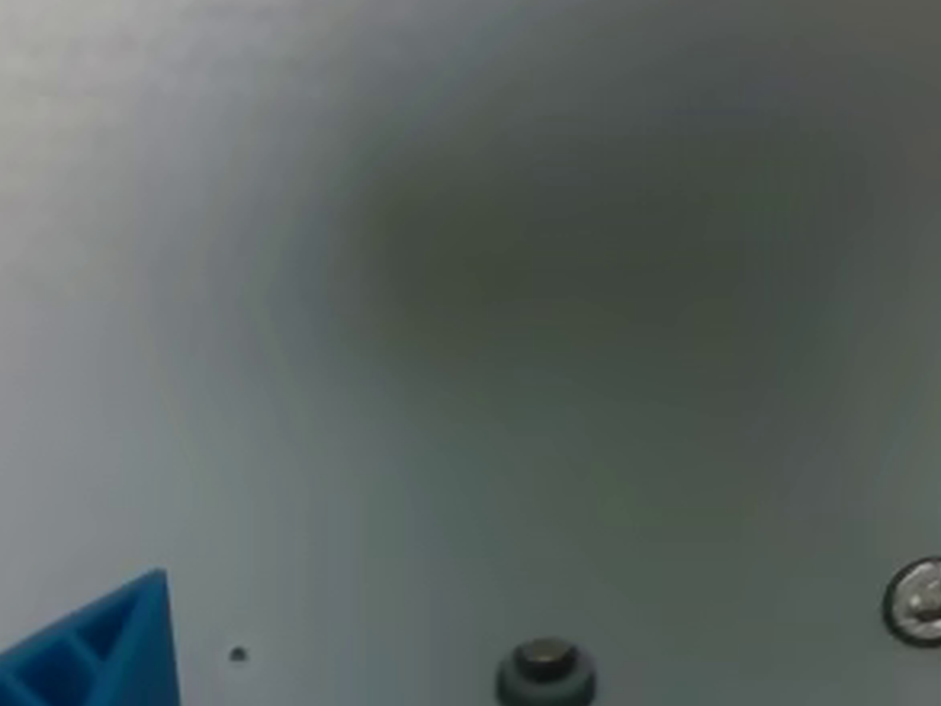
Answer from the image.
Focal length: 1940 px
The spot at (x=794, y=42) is 0.0 cm above the table.
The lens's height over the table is 31.2 cm.
